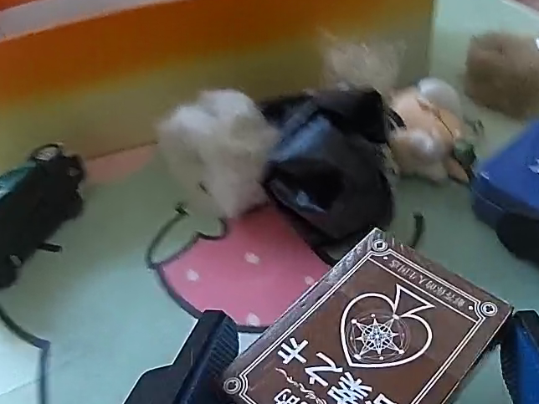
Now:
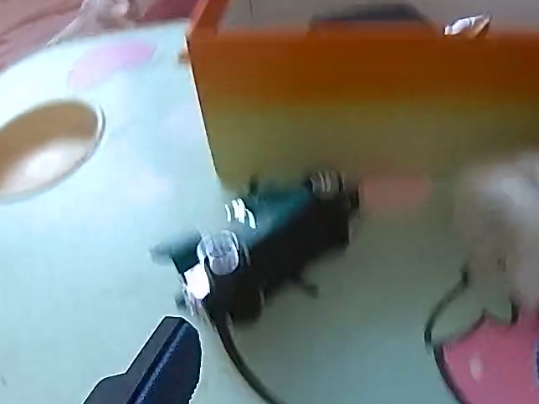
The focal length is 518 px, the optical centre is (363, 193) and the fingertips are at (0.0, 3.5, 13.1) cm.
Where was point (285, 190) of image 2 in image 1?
[21, 167]
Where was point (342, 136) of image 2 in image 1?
[77, 122]
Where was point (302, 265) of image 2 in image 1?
[50, 234]
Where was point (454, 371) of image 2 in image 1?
[173, 281]
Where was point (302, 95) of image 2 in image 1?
[38, 93]
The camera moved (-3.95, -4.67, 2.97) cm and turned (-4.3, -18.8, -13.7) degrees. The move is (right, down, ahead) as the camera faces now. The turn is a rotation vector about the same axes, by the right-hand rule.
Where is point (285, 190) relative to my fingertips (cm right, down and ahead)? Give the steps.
Same point in image 1: (21, 167)
Lens distortion: too large to triangulate
Depth ≈ 17.1 cm
Right of the camera = (x - centre x) · depth / focal length = (285 - 363) · 17.1 / 518 = -2.6 cm
Down from the camera = (y - centre y) · depth / focal length = (190 - 193) · 17.1 / 518 = -0.1 cm
Offset = (right, down, depth) - fingertips = (-2.6, -0.1, 17.1) - (0.0, 3.5, 13.1) = (-2.6, -3.6, 4.0) cm
Between the fingers? no
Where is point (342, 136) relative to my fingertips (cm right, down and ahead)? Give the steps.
Same point in image 1: (77, 122)
Lens distortion: too large to triangulate
Depth ≈ 19.3 cm
Right of the camera = (x - centre x) · depth / focal length = (342 - 363) · 19.3 / 518 = -0.8 cm
Down from the camera = (y - centre y) · depth / focal length = (136 - 193) · 19.3 / 518 = -2.1 cm
Offset = (right, down, depth) - fingertips = (-0.8, -2.1, 19.3) - (0.0, 3.5, 13.1) = (-0.8, -5.6, 6.2) cm
Between the fingers? no
